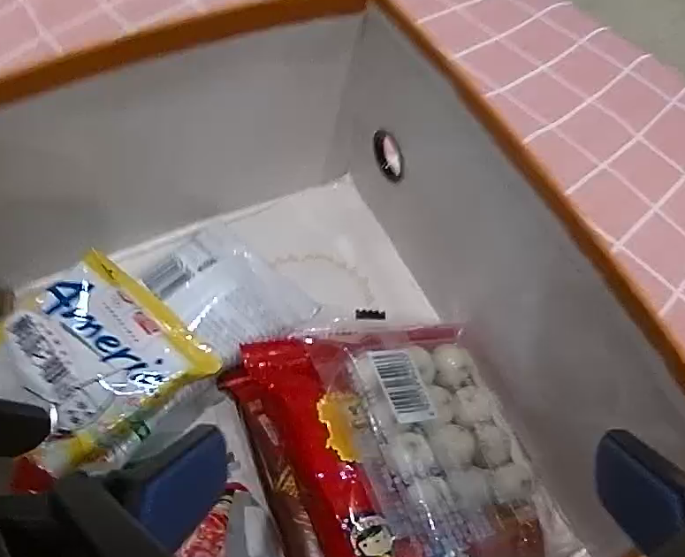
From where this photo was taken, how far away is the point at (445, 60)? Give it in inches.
8.3 in.
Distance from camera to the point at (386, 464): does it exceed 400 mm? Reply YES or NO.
NO.
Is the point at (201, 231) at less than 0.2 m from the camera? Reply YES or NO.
NO.
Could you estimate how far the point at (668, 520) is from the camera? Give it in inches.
3.6 in.
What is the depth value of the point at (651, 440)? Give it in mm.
169 mm.
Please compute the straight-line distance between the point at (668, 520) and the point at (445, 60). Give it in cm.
16.3 cm.
